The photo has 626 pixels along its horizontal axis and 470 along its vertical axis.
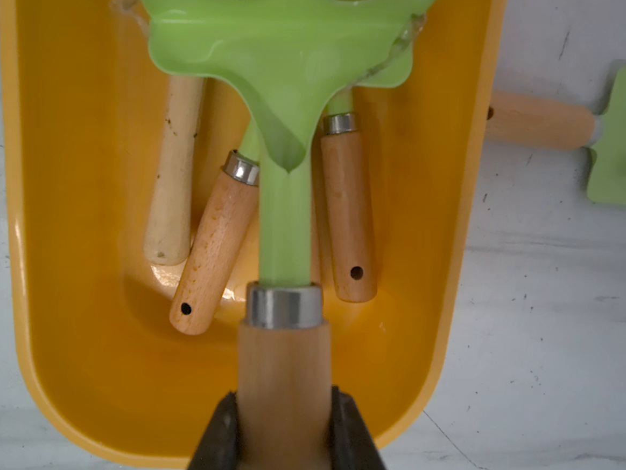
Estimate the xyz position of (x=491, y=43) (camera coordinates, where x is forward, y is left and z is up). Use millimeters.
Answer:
(129, -63, 63)

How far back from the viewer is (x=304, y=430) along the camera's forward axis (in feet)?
0.254

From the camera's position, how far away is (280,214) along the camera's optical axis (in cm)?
8.6

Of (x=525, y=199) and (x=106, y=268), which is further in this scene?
(x=525, y=199)

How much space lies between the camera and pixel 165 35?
0.087 meters

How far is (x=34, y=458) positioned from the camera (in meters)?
0.206

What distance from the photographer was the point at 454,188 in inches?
5.71

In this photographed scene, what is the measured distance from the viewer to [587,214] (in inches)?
8.92

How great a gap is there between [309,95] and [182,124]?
9.5 cm

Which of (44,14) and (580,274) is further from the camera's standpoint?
(580,274)

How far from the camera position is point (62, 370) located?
14.2cm

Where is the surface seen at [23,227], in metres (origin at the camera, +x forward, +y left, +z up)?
(0.118, 0.100, 0.002)

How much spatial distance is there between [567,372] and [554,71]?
0.175m

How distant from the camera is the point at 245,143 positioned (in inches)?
6.57

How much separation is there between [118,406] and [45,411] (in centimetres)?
3.0

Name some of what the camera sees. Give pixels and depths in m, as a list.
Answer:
- rake (287, 31): 0.088 m
- storage box (18, 167): 0.114 m
- tabletop (623, 333): 0.251 m

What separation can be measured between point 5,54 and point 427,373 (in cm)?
18.5

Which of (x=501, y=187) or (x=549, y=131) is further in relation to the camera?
(x=501, y=187)
